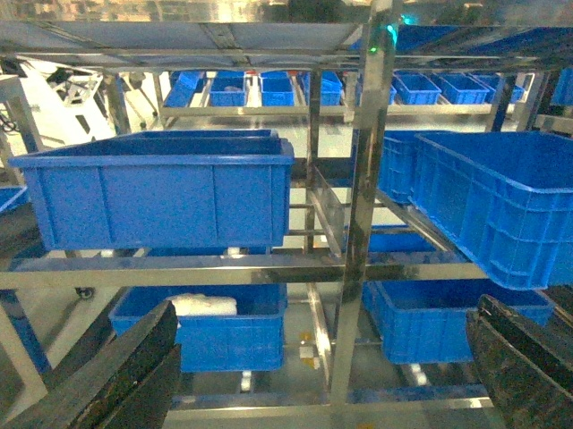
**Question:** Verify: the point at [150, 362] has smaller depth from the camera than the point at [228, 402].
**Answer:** yep

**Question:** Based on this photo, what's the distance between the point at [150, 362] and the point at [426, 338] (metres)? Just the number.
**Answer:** 0.961

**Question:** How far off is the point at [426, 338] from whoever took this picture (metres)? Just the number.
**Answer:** 0.930

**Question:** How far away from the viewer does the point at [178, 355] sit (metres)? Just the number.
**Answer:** 0.112

